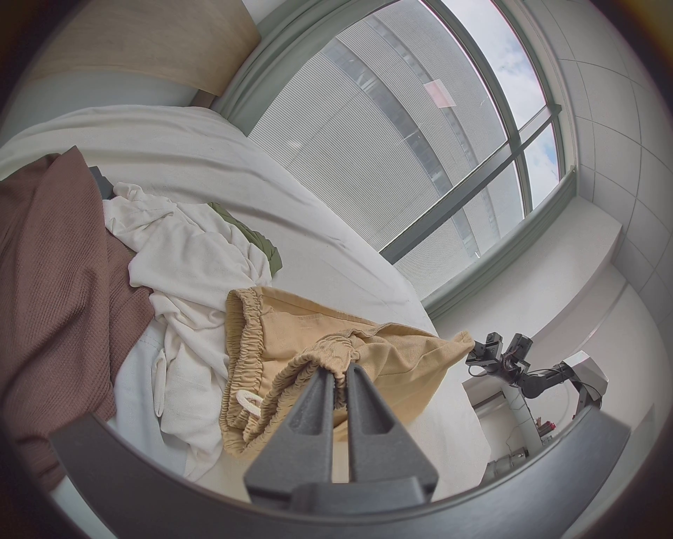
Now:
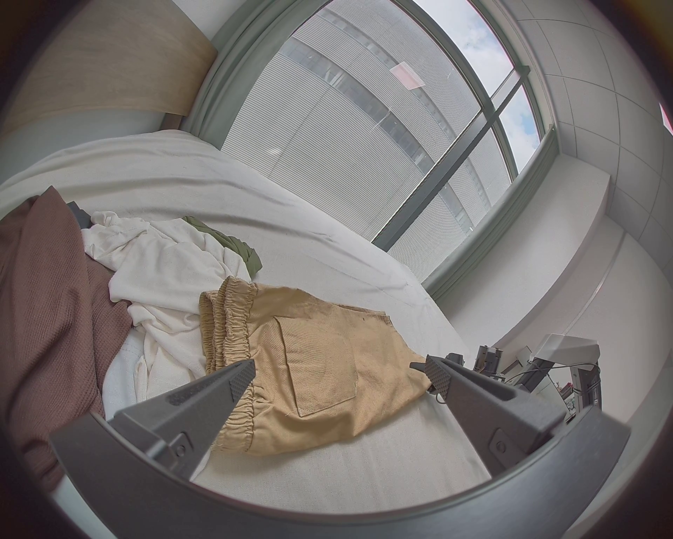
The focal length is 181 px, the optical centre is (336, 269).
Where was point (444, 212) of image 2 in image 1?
[453, 233]
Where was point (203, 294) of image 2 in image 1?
[232, 292]
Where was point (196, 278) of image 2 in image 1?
[224, 273]
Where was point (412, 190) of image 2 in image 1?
[427, 208]
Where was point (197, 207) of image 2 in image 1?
[222, 194]
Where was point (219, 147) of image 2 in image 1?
[246, 134]
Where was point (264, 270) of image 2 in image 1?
[283, 271]
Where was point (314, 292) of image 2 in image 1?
[326, 298]
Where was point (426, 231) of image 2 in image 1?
[434, 251]
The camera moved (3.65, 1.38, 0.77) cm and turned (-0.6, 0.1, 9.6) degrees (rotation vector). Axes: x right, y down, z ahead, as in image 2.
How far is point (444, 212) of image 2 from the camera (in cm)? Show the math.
In image 1: (453, 233)
Lens distortion: too large to triangulate
Depth ≈ 136.1 cm
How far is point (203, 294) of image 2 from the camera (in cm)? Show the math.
In image 1: (232, 292)
Lens distortion: too large to triangulate
Depth ≈ 15.8 cm
